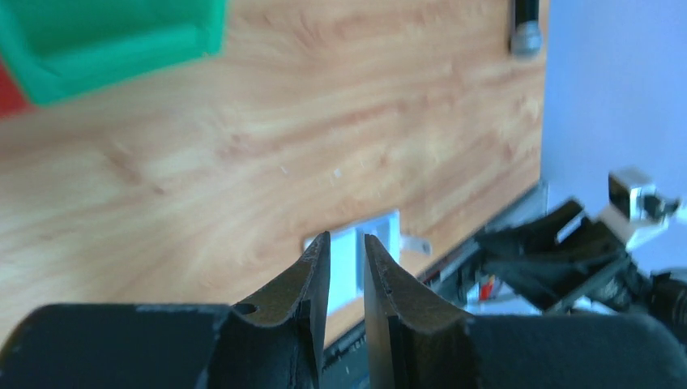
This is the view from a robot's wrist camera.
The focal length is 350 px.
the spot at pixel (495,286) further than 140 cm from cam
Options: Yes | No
No
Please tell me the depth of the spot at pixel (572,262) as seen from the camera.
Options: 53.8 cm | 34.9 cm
34.9 cm
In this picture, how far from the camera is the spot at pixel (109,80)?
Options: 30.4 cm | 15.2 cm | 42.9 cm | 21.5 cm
21.5 cm
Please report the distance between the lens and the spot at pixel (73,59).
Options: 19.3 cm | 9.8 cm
19.3 cm
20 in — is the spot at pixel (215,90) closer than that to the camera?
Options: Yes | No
Yes
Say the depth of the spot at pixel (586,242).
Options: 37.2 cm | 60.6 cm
37.2 cm
